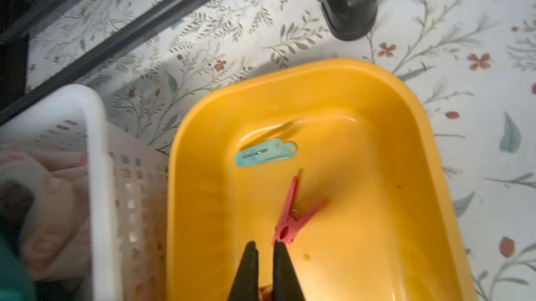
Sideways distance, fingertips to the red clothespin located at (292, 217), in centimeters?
1.8 cm to the right
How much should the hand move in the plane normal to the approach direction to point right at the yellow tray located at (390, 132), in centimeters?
8.3 cm to the right, 2.5 cm up
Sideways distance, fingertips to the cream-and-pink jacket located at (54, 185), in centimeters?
15.9 cm to the left
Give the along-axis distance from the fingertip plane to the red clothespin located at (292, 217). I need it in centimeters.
about 6.9 cm
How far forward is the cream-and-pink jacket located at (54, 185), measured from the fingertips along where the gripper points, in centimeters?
about 5.8 cm
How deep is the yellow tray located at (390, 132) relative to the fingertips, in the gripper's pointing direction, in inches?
about 2.7 in
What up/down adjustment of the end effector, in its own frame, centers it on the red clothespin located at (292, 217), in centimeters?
5.1 cm down
